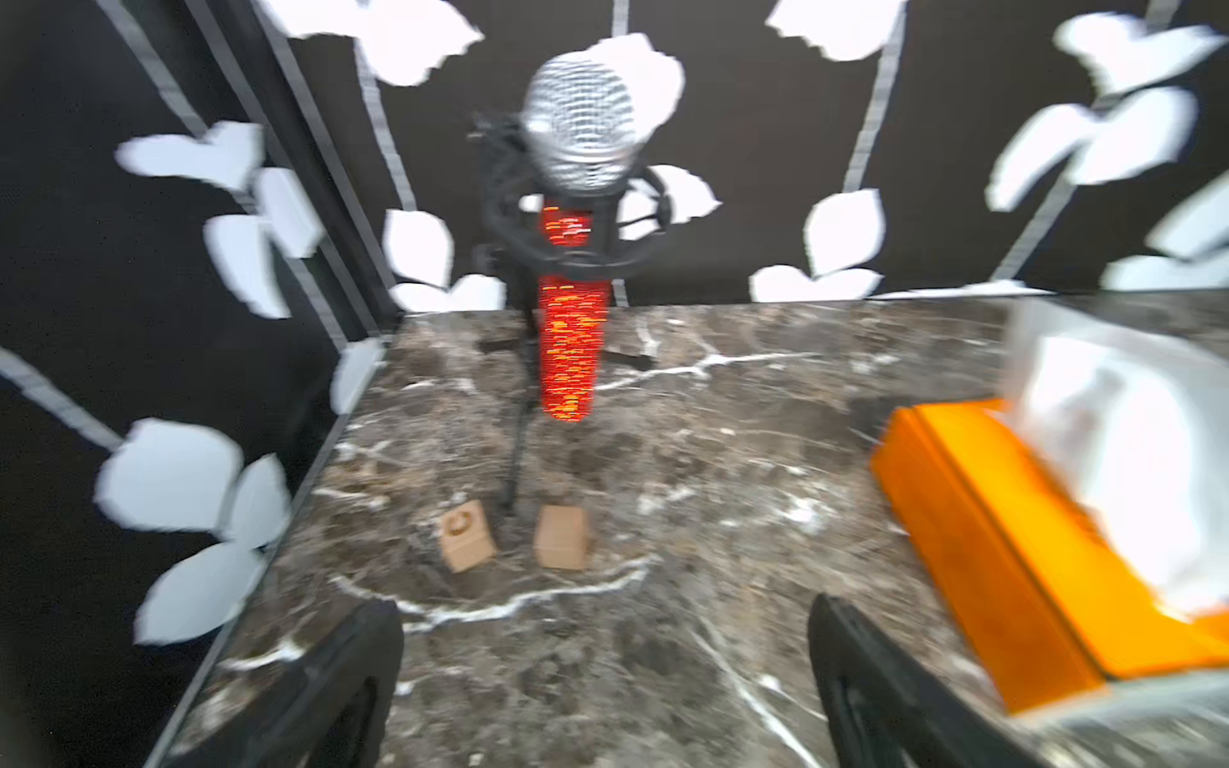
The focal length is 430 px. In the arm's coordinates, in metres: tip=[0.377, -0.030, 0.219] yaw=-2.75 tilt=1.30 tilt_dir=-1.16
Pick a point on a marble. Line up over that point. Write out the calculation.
Marble: pixel (642, 660)
Going straight down, the gripper lands at: (624, 766)
Error right in the image ≈ 0.013 m
Error up in the image ≈ 0.047 m
Image right, in the arm's axes = (cos(yaw), sin(yaw)) = (cos(-2.75), sin(-2.75)) = (-0.924, -0.382)
Image up, in the arm's axes = (-sin(yaw), cos(yaw)) = (0.382, -0.924)
Move = error right × image right + error up × image up = 0.013 × (-0.924, -0.382) + 0.047 × (0.382, -0.924) = (0.006, -0.048) m
Goal = tip + move = (0.377, -0.030) + (0.006, -0.048) = (0.383, -0.078) m
Length of the move = √(0.006² + (-0.048)²) = 0.048 m
Lined up already (within 0.02 m)? 0.048 ≥ 0.02, so no
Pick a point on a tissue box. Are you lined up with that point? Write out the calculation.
Tissue box: pixel (1064, 625)
Going straight down, the gripper lands at: (624, 766)
Error right in the image ≈ 0.208 m
Error up in the image ≈ 0.037 m
Image right, in the arm's axes = (cos(yaw), sin(yaw)) = (cos(-2.75), sin(-2.75)) = (-0.924, -0.382)
Image up, in the arm's axes = (-sin(yaw), cos(yaw)) = (0.382, -0.924)
Move = error right × image right + error up × image up = 0.208 × (-0.924, -0.382) + 0.037 × (0.382, -0.924) = (-0.178, -0.114) m
Goal = tip + move = (0.377, -0.030) + (-0.178, -0.114) = (0.199, -0.144) m
Length of the move = √((-0.178)² + (-0.114)²) = 0.211 m
Lined up (within 0.02 m)? 0.211 ≥ 0.02, so no
